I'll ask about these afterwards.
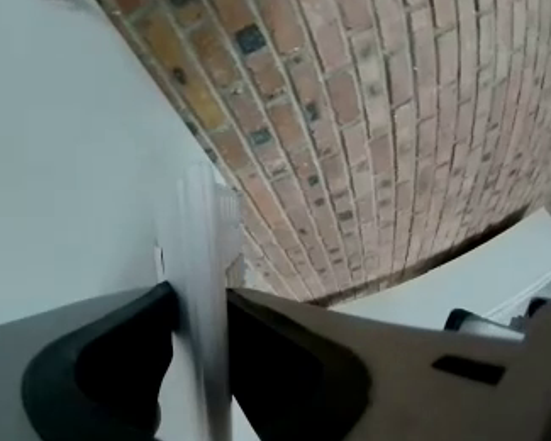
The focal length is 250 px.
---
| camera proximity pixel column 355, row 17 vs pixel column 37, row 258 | pixel column 37, row 258 |
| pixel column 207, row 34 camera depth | 30.6 centimetres |
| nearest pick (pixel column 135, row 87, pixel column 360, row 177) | pixel column 135, row 87 |
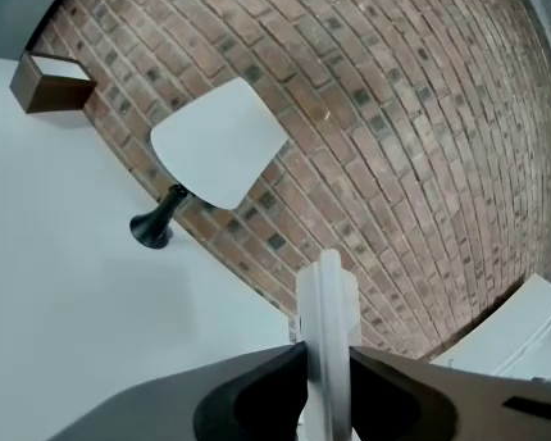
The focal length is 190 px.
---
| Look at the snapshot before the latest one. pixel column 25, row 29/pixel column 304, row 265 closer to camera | pixel column 25, row 29 |
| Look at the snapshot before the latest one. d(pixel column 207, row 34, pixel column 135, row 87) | 14.1 centimetres |
